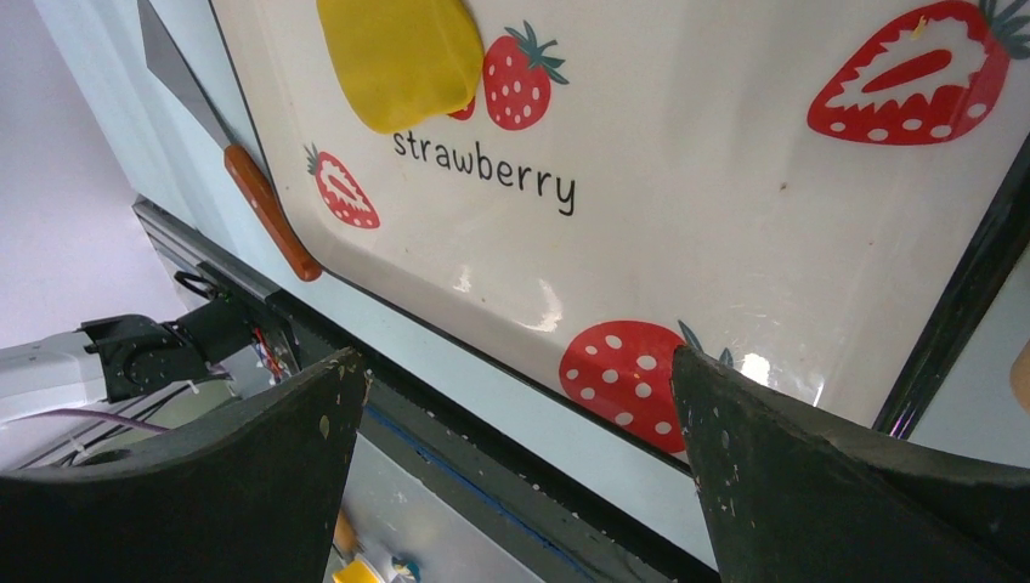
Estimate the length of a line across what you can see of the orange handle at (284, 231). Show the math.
Actual size ~ 11.8 cm
Edges: (228, 147), (315, 278)
Apparent size = sqrt((315 - 228)**2 + (278 - 147)**2) = 157 px
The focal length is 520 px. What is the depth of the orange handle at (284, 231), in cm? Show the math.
Distance = focal length * actual size / apparent size = 520 * 11.8 / 157 = 39.1 cm
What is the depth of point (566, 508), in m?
0.336
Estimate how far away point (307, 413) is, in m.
0.107
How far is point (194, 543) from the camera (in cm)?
7.1
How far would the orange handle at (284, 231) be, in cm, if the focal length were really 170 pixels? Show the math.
Distance = focal length * actual size / apparent size = 170 * 11.8 / 157 = 12.8 cm
